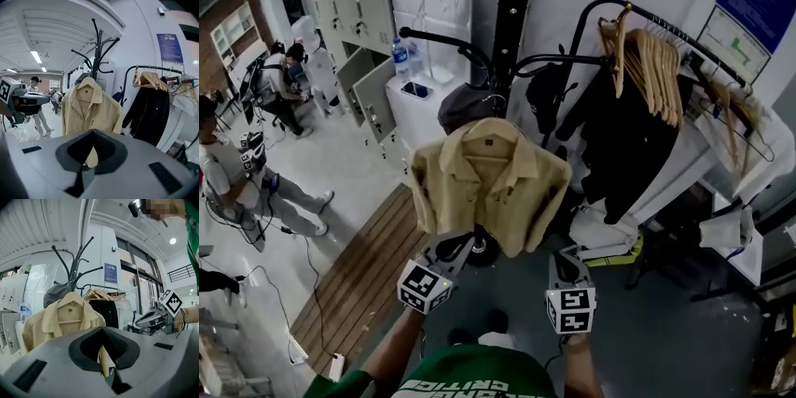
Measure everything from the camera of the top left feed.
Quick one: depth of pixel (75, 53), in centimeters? Estimated at 196.2 cm.
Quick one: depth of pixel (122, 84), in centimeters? Estimated at 88.5 cm.
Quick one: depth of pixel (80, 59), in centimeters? Estimated at 211.4 cm.
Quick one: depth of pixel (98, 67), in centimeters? Estimated at 39.3 cm.
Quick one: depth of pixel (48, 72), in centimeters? Estimated at 350.1 cm.
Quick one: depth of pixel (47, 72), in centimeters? Estimated at 347.0 cm.
